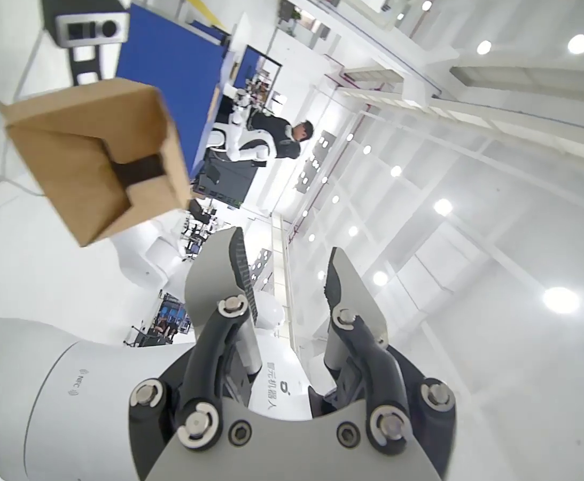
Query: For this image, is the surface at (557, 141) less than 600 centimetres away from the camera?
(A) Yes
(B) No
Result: A
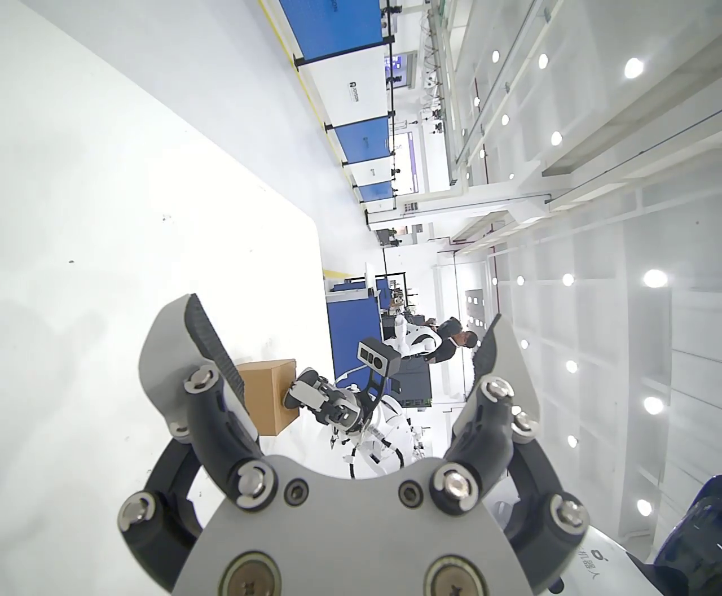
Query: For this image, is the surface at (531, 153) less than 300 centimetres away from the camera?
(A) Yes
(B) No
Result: B
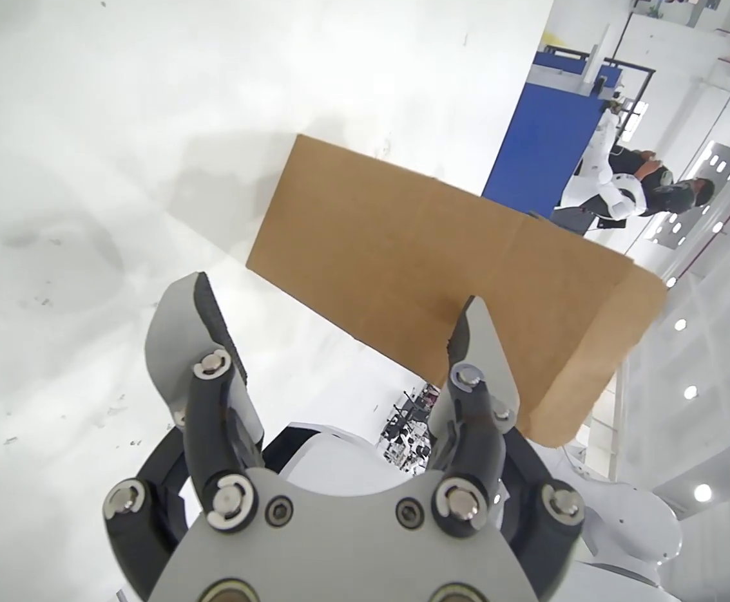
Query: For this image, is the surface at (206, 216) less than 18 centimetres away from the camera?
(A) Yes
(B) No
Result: A
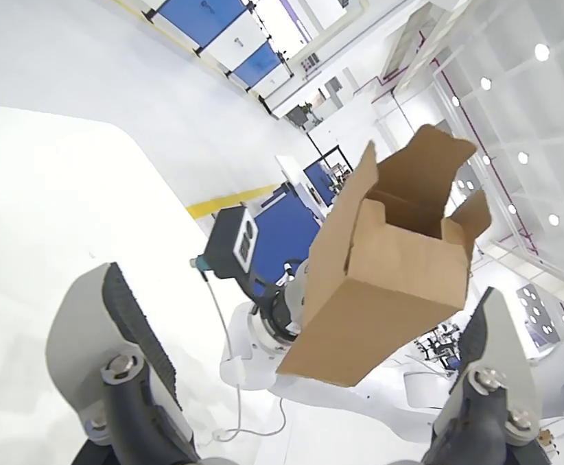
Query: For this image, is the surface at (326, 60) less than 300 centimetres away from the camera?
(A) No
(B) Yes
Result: A
